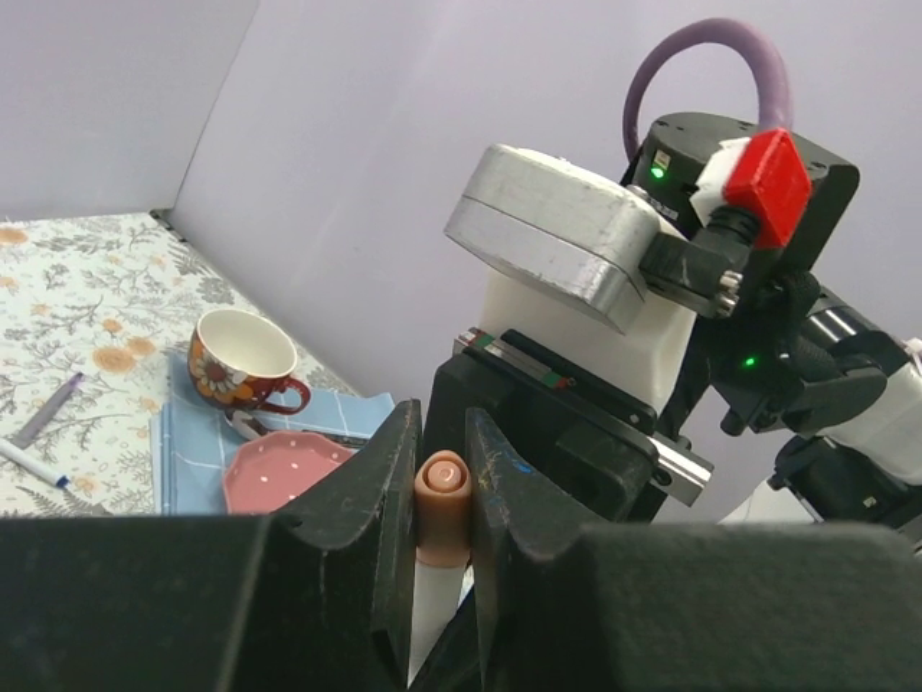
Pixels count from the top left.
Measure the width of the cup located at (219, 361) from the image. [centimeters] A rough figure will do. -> Something like 11 cm.
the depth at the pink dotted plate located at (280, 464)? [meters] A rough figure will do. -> It's roughly 0.59 m from the lens.
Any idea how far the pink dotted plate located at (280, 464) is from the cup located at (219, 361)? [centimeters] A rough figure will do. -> approx 12 cm
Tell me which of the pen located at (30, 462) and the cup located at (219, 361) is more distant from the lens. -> The cup, by depth.
